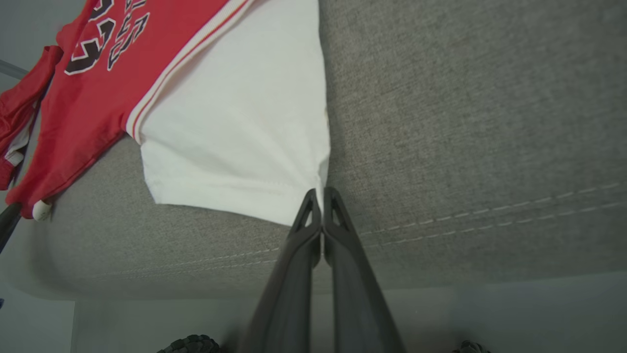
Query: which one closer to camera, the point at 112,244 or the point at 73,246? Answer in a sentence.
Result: Comparing the point at 112,244 and the point at 73,246, the smaller distance from the camera belongs to the point at 112,244.
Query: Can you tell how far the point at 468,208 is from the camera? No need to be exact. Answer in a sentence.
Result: The camera's distance to the point at 468,208 comes out to 9 cm.
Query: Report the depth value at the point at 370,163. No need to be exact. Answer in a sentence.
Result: The point at 370,163 lies at roughly 10 cm from the camera.
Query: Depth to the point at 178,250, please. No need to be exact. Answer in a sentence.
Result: Relative to the camera, the point at 178,250 sits at a depth of 16 cm.
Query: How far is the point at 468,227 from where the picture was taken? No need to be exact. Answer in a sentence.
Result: Along the camera's viewing axis, the point at 468,227 is 9 cm out.
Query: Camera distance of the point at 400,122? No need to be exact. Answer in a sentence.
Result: The distance from the camera to the point at 400,122 is 10 cm.
